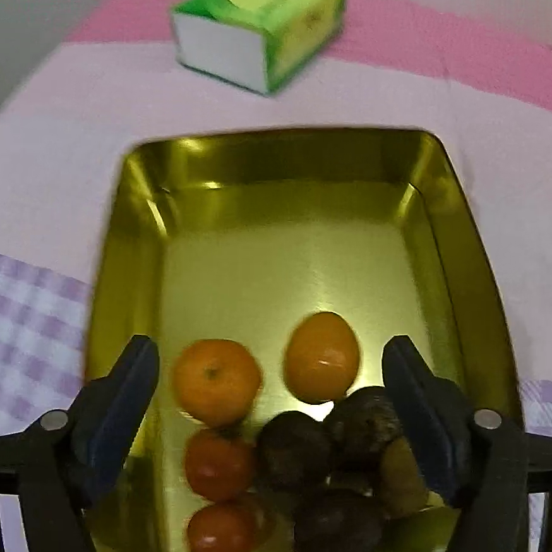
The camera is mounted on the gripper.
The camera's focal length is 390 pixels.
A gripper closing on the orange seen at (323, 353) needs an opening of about 3.3 cm.
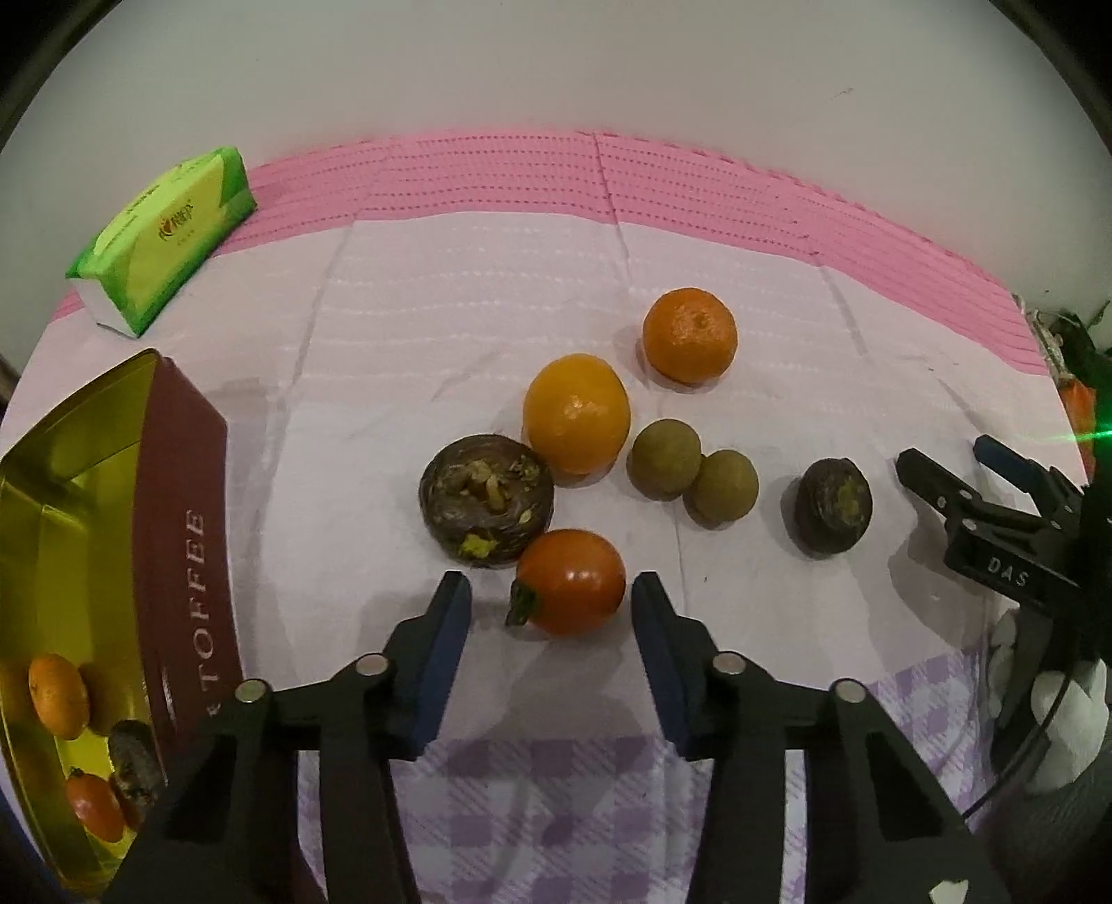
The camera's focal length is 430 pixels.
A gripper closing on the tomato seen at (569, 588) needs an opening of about 3.0 cm.
